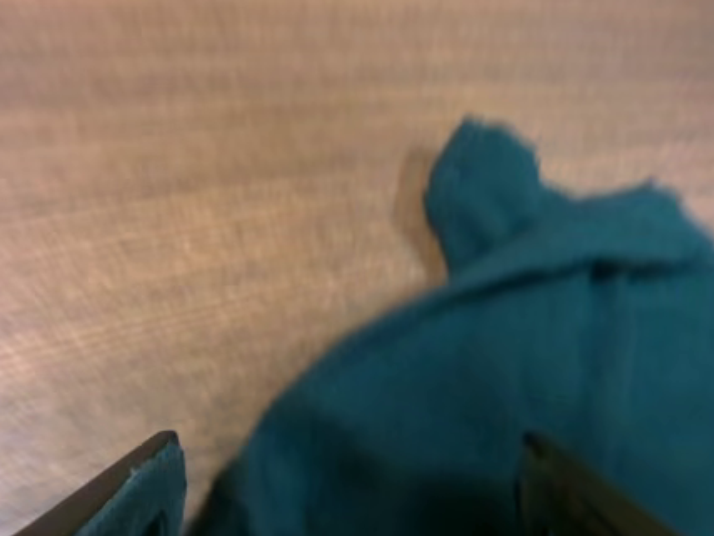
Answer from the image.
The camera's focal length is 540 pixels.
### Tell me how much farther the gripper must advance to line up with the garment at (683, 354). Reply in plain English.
In the gripper's forward direction, the gap from the tips to the garment at (683, 354) measures 9 cm.

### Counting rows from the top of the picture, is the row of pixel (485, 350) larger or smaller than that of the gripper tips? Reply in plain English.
The row number is smaller for pixel (485, 350).

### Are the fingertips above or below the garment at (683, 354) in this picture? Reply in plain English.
The fingertips appear below the garment at (683, 354) in the picture.

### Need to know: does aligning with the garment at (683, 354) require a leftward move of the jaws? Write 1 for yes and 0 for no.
0

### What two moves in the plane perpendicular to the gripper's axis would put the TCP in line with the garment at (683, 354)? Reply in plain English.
To center the garment at (683, 354) on the tool axis, the gripper moves 12 cm right and 4 cm down.

